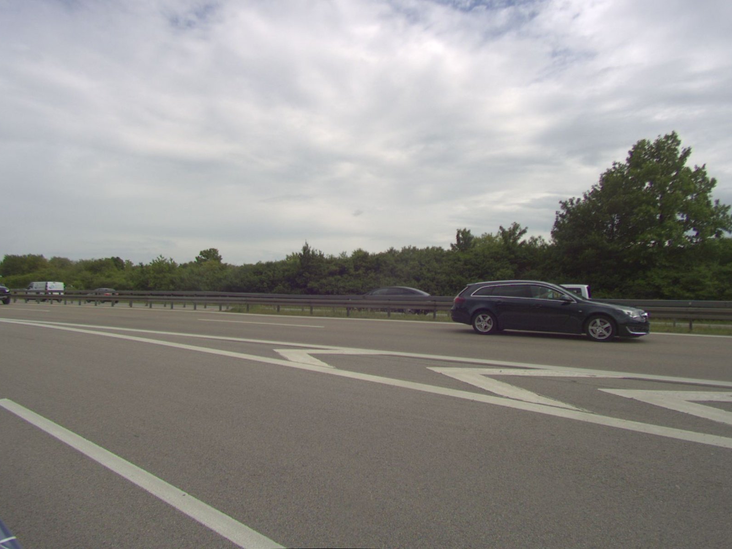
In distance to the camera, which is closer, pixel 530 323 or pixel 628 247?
pixel 530 323

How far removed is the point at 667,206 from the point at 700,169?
393 centimetres

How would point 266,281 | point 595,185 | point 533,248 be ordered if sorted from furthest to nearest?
point 266,281
point 533,248
point 595,185

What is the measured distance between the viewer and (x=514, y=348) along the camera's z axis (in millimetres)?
9869

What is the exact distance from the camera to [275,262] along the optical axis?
51209mm

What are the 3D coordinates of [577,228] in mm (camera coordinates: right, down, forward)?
(15598, -3296, 35127)

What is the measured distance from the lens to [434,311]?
13.3 m

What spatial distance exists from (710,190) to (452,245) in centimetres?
1859

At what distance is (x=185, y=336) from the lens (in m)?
12.0

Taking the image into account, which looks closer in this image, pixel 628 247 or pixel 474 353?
pixel 474 353

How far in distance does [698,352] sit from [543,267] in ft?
90.7

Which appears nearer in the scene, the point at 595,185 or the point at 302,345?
the point at 302,345

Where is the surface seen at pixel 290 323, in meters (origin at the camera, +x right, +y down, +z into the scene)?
(-2.83, 1.78, 16.78)

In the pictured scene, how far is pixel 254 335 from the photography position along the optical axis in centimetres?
1251

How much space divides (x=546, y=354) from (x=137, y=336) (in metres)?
10.1

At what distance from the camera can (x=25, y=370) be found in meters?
7.32

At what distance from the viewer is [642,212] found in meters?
31.2

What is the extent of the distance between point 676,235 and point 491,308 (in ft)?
80.1

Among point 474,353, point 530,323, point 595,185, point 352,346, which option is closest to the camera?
point 474,353

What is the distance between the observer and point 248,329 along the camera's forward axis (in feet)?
46.3

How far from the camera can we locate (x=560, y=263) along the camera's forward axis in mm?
35818

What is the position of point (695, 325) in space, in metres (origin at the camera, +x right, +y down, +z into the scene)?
(11.24, 1.70, 16.57)

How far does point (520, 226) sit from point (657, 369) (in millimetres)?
33297
